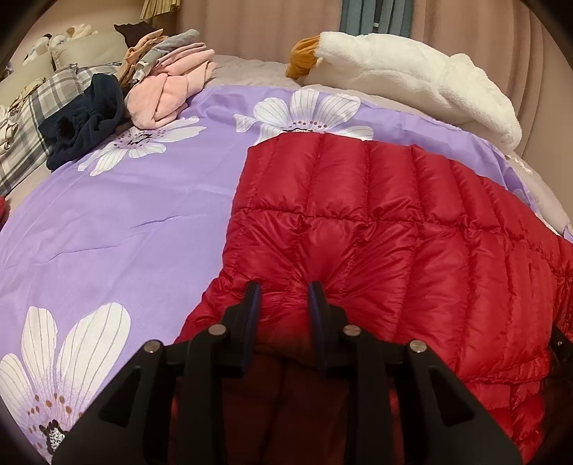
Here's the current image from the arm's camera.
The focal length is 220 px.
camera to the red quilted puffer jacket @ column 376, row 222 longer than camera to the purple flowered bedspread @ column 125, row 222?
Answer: Nope.
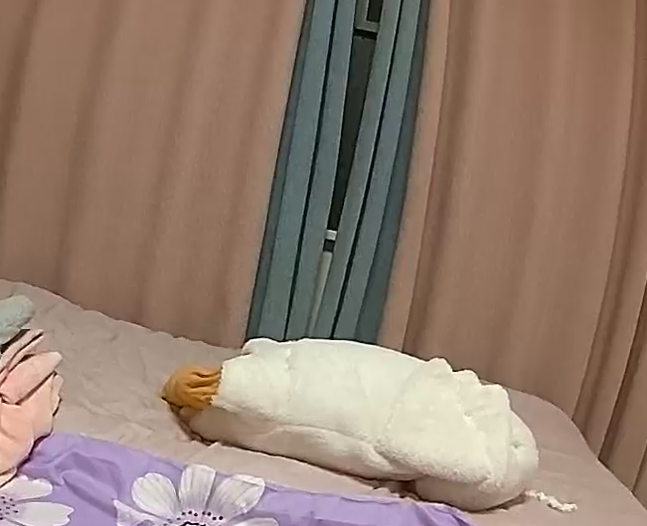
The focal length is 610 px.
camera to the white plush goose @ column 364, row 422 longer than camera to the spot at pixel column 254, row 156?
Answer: Nope.
